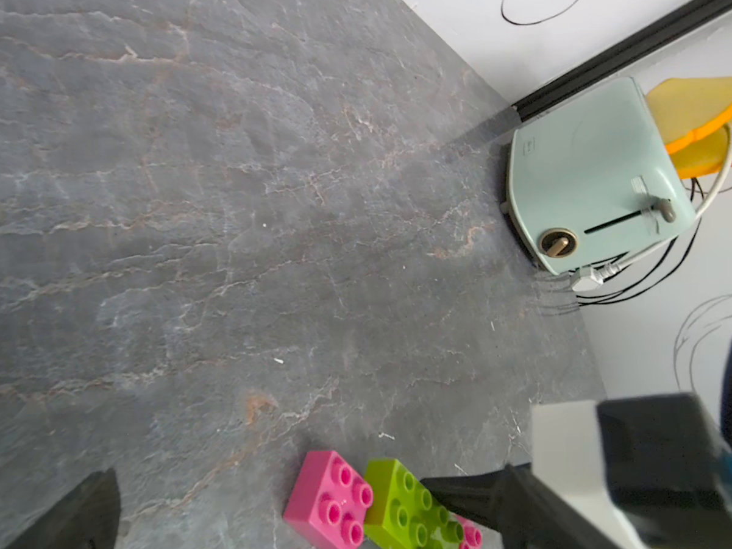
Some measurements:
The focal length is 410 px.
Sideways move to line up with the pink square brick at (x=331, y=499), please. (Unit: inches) Right: 0.5 in.
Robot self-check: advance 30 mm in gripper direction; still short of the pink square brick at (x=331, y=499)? Yes.
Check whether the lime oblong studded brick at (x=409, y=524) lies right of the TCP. Yes.
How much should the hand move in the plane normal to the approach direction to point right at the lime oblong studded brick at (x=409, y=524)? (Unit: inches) Right: 2.0 in, down: 4.5 in.
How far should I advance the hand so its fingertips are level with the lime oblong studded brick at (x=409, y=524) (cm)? Roughly 6.2 cm.
